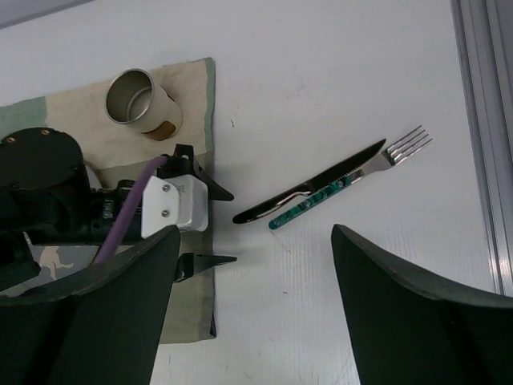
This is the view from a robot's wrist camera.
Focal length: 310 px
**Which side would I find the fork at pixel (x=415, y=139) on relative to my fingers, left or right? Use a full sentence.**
Horizontally, the fork at pixel (x=415, y=139) is offset from the gripper to the right.

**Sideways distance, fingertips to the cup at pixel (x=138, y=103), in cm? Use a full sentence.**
The arm's lateral step to align the jaws with the cup at pixel (x=138, y=103) is 17.3cm left.

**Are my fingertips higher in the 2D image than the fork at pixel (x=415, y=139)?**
No.

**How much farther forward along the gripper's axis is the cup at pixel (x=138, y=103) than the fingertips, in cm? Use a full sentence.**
The approach depth from the fingertips to the cup at pixel (x=138, y=103) is about 31.2cm.

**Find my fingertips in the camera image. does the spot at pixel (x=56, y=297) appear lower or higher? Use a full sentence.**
The spot at pixel (x=56, y=297) is lower in the camera image.

